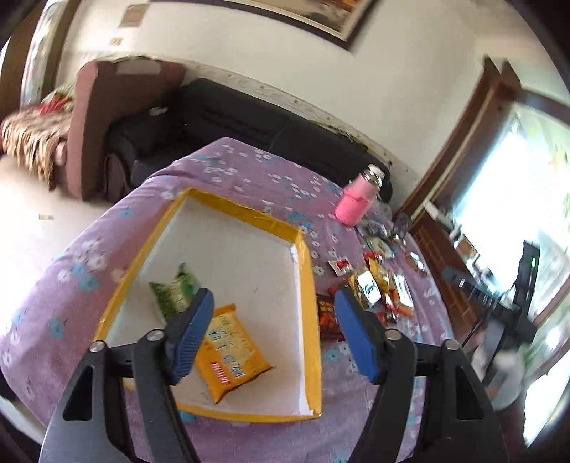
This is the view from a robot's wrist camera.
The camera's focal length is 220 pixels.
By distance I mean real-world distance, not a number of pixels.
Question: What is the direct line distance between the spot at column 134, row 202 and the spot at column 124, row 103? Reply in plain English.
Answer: The distance is about 1.162 metres.

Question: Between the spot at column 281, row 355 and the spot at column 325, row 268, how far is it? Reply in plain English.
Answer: Somewhere around 0.217 metres.

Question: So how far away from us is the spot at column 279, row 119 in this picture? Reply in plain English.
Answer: Its depth is about 1.427 metres.

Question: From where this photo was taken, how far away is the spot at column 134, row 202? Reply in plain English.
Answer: Somewhere near 0.309 metres.

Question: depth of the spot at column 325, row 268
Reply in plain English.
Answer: Approximately 0.422 metres.

